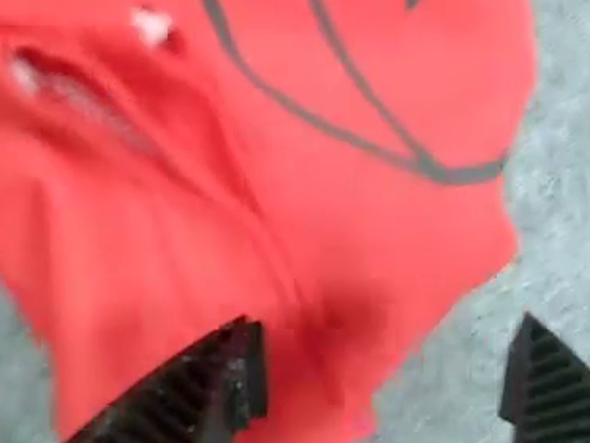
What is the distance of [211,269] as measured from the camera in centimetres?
17.2

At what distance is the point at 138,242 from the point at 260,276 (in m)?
0.030

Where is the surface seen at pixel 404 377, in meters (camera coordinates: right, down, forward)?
(0.033, 0.047, 0.215)

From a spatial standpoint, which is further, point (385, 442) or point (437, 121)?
point (385, 442)

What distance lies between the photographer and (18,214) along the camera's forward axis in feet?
0.537

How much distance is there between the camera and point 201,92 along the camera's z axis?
15.5 cm

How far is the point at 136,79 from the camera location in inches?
6.14

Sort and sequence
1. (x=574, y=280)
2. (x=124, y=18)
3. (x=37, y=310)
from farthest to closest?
(x=574, y=280) > (x=37, y=310) > (x=124, y=18)

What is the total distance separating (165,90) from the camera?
0.157m

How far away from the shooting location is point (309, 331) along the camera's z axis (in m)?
0.177

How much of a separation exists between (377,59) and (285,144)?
27 millimetres

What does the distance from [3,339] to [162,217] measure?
5.6cm

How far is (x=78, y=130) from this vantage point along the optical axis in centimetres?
15.6

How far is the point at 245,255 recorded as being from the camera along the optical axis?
0.172 meters

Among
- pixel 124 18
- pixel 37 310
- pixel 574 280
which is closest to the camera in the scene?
pixel 124 18

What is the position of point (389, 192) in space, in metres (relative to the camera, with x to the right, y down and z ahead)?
(0.022, -0.007, 0.164)

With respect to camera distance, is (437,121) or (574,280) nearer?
(437,121)

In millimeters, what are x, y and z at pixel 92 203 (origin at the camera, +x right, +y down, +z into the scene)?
(-45, -4, 163)

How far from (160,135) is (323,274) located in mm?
50

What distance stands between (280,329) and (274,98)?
57 millimetres

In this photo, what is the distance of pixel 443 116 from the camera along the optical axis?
16.1 cm

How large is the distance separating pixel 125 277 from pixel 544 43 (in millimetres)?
116

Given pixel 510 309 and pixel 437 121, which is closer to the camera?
pixel 437 121
